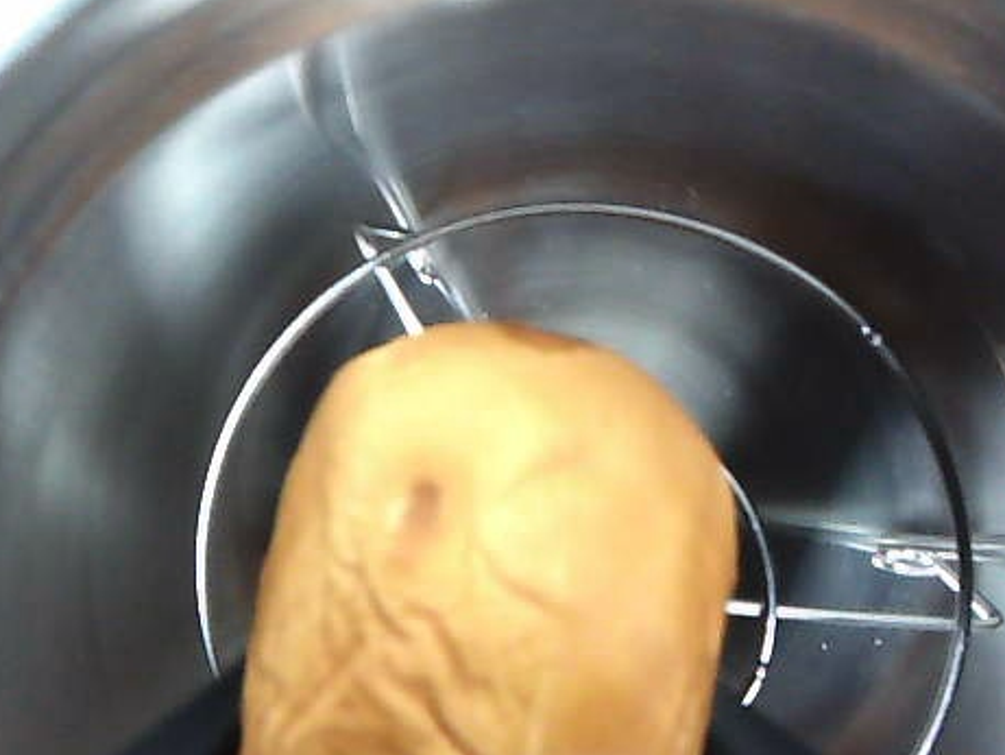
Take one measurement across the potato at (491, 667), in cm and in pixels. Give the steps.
Actual size: about 4.1 cm
Endpoints: (256, 624), (710, 708)
Apparent size = sqrt((710 - 256)^2 + (708 - 624)^2) = 462 px
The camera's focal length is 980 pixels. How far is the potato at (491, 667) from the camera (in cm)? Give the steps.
Depth = focal length * actual size / apparent size = 980 * 4.1 / 462 = 8.7 cm
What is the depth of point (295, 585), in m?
0.086
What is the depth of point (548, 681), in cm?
7.9
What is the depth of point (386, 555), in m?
0.082
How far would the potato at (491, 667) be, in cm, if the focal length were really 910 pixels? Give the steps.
Depth = focal length * actual size / apparent size = 910 * 4.1 / 462 = 8.1 cm
